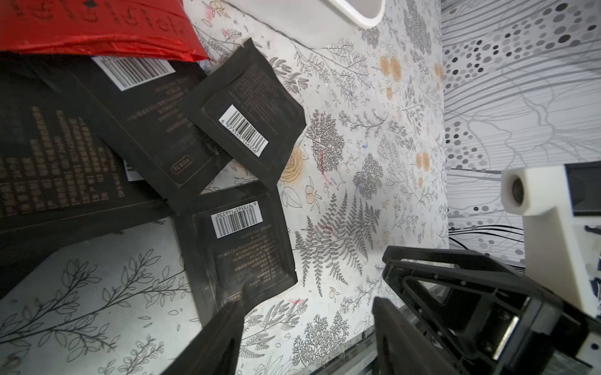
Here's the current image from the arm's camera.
**Is the black sachet at <243, 253> to your left, gripper-wise?**
yes

**How far in front of the tool tip does the black sachet at <243, 253> sit along the gripper's axis, ignoring sideways offset? A rough figure will do. Tell me briefly.**
Around 6 cm forward.

